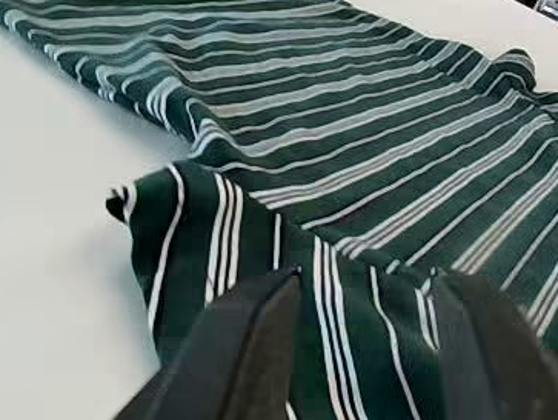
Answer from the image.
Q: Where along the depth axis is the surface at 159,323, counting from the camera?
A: 6.1 in
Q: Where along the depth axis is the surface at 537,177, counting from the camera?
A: 11.9 in
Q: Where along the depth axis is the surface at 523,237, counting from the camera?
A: 9.6 in
